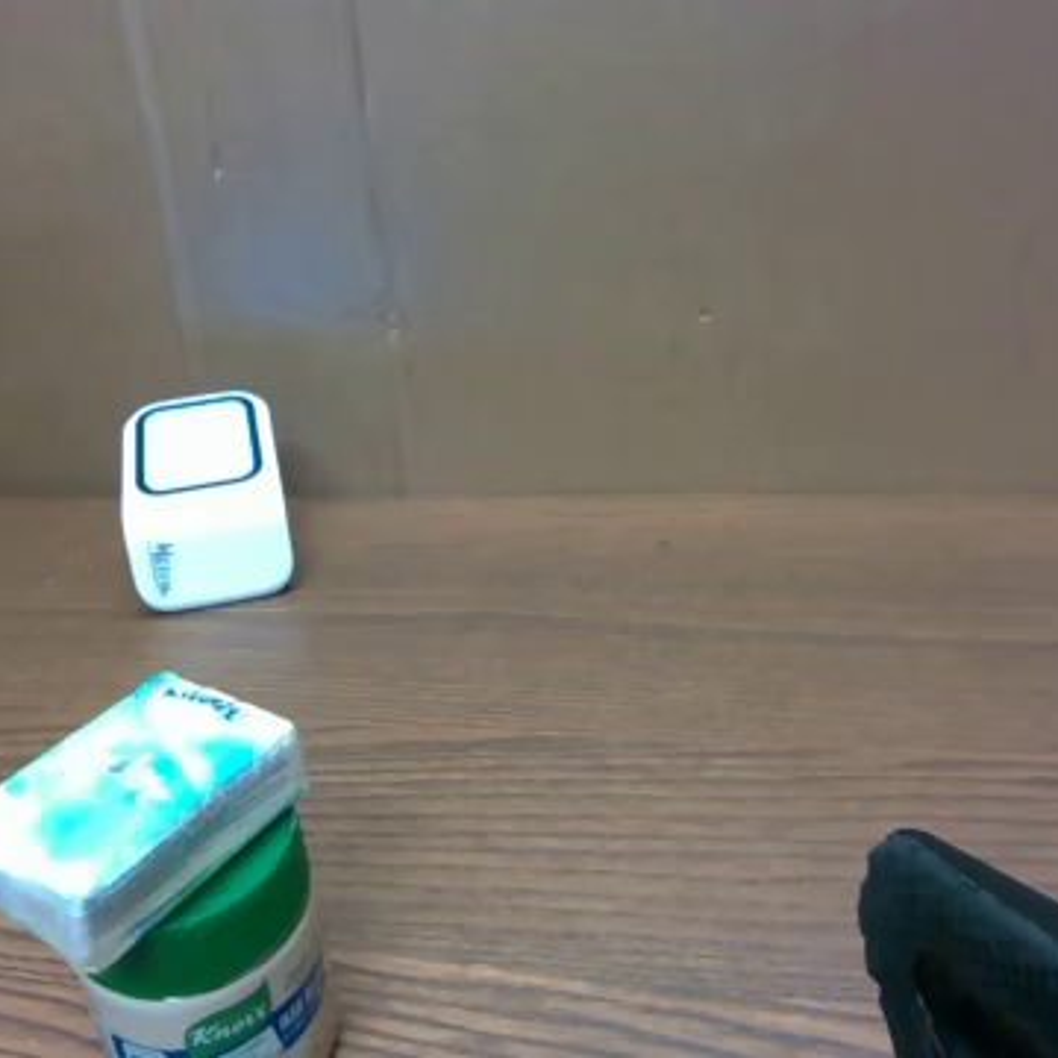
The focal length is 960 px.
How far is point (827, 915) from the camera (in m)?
0.307
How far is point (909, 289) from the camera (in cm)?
53.0
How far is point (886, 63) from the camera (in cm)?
48.6
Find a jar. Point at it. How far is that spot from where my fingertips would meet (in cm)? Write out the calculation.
Where the fingertips would meet: pixel (406, 874), depth ≈ 9.5 cm
Jar: pixel (213, 994), depth ≈ 23.4 cm
Ahead = object depth − fingertip depth = 23.4 − 9.5 = 13.9 cm
Right of the fingertips ≈ -4.8 cm
Down from the fingertips ≈ 8.1 cm
Total distance = √(ahead² + right² + down²) = √(13.9² + (-4.8)² + 8.1²) = 16.8 cm
